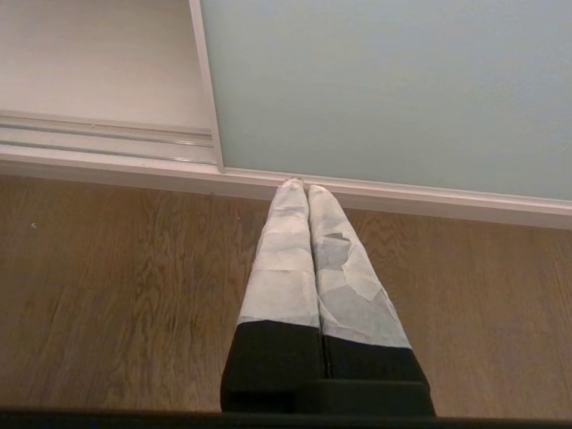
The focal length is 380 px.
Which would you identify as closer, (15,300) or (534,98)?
(534,98)

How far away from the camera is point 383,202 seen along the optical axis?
791mm

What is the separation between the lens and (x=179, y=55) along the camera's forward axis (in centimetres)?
87.0

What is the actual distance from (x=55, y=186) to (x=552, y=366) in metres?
1.042

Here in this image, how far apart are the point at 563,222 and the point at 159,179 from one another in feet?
2.766

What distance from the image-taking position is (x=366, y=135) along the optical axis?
615mm

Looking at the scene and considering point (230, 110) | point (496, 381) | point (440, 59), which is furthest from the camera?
point (496, 381)

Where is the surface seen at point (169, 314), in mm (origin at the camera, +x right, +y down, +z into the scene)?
(-216, 186, 693)

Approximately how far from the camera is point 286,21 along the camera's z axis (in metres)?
0.441

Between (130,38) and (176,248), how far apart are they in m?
0.525

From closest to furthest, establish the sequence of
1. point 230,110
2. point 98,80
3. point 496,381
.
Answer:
point 230,110
point 496,381
point 98,80

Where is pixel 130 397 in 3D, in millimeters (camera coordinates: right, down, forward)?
(-264, 310, 628)

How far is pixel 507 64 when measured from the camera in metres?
0.477

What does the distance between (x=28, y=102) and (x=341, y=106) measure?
675 mm

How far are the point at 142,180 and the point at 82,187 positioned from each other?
135mm

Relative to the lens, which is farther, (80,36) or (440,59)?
(80,36)

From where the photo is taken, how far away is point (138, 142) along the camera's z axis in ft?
2.512

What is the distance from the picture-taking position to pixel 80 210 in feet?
2.520

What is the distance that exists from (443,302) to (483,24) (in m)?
0.505

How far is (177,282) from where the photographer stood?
72.1cm

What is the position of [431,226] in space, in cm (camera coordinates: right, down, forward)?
(30.4, 2.5, 81.7)

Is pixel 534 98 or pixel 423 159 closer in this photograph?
pixel 534 98

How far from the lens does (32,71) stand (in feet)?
2.686
